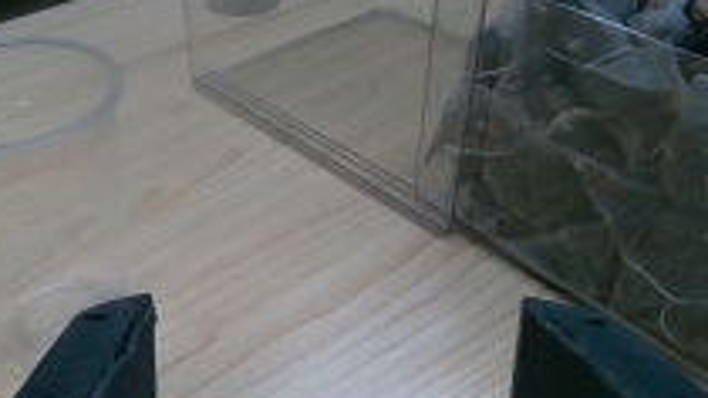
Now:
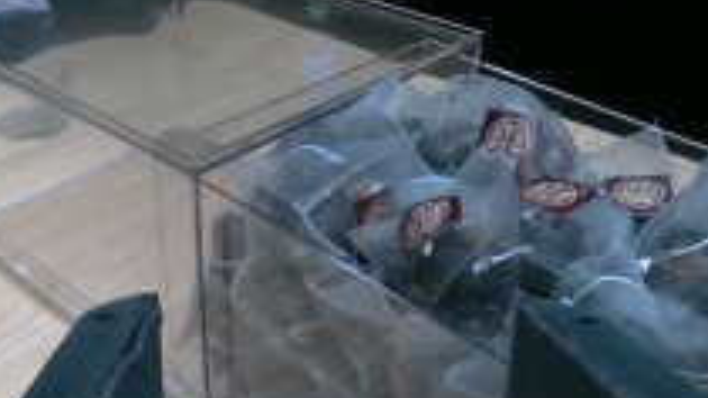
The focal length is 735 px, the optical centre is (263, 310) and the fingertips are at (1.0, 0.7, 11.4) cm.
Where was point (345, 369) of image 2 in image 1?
[611, 152]
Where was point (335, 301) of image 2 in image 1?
[615, 76]
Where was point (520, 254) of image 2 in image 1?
out of view
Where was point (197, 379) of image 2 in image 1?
[442, 191]
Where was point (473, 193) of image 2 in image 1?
out of view
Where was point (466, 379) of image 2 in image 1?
out of view
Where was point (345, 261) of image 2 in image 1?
[635, 32]
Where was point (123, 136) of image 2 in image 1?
out of view
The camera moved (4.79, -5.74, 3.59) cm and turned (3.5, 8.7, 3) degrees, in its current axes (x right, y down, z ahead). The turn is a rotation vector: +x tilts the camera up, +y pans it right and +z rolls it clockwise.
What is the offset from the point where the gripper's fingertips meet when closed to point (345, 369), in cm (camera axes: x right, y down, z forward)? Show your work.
In image 1: (611, 152)
Lens distortion: small
Without the rotation = (611, 152) rotated by (-3.5, -8.7, -3) degrees = (473, 192)
Disparity in y = 192 − 369 = -177 px
Pixels from centre = 192 − 310 = -118 px
Depth = (focal length × move down − pixels from centre × move ahead) ÷ disparity = (735 × (-5.74) − (-118) × 3.59) ÷ (-177) = (-4218.9 − (-423.62)) ÷ (-177) = -3795.28 ÷ (-177) = 21.4 cm
Right of the camera = (x − centre x) × depth ÷ focal length = (345 − 263) × 21.4 ÷ 735 = 2.4 cm
Down from the camera = (y − centre y) × depth ÷ focal length = (369 − 310) × 21.4 ÷ 735 = 1.7 cm
Offset = (right, down, depth) − fingertips = (2.4, 1.7, 21.4) − (1.0, 0.7, 11.4) = (1.4, 1.0, 10.0) cm
Between the fingers? no
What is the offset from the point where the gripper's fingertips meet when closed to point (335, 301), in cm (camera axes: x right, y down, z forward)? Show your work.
In image 1: (615, 76)
Lens distortion: small
Without the rotation = (615, 76) rotated by (-3.5, -8.7, -3) degrees = (471, 122)
Disparity in y = 122 − 301 = -179 px
Pixels from centre = 122 − 310 = -188 px
Depth = (focal length × move down − pixels from centre × move ahead) ÷ disparity = (735 × (-5.74) − (-188) × 3.59) ÷ (-179) = (-4218.9 − (-674.92)) ÷ (-179) = -3543.98 ÷ (-179) = 19.8 cm
Right of the camera = (x − centre x) × depth ÷ focal length = (335 − 263) × 19.8 ÷ 735 = 1.9 cm
Down from the camera = (y − centre y) × depth ÷ focal length = (301 − 310) × 19.8 ÷ 735 = -0.2 cm
Offset = (right, down, depth) − fingertips = (1.9, -0.2, 19.8) − (1.0, 0.7, 11.4) = (0.9, -0.9, 8.4) cm
Between the fingers? no
